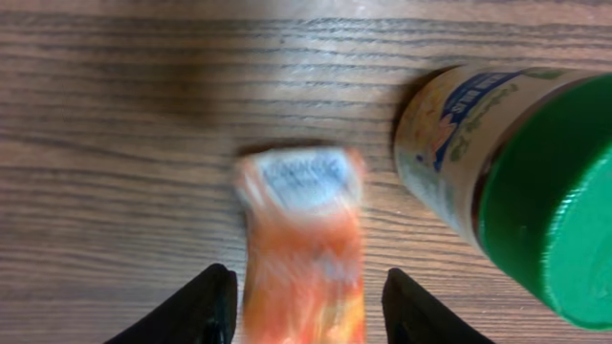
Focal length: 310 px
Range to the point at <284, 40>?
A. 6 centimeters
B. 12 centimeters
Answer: B
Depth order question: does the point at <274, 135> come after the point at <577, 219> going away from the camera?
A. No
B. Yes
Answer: B
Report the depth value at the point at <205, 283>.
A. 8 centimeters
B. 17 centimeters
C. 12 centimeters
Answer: A
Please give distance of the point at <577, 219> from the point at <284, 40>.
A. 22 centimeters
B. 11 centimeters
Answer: B
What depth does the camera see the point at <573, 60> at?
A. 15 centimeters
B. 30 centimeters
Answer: A
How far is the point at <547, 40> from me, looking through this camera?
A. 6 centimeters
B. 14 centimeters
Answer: B
